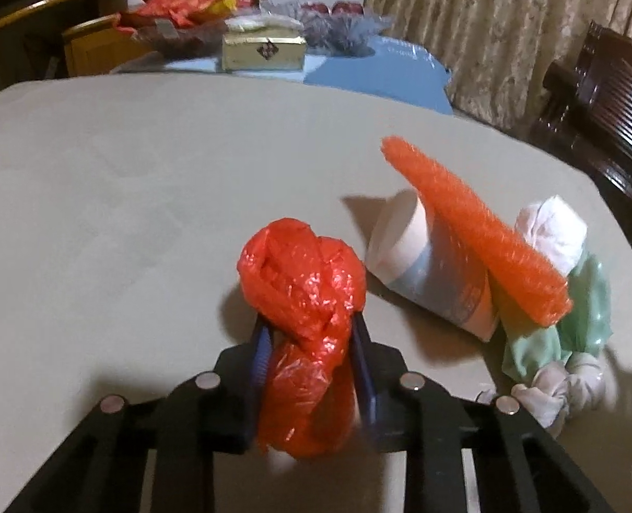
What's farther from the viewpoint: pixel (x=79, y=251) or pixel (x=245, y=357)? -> Pixel (x=79, y=251).
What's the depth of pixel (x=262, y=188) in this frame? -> ~22.5 centimetres.
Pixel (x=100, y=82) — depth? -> ~37.3 centimetres.
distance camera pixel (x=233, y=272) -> ~17.5 centimetres.
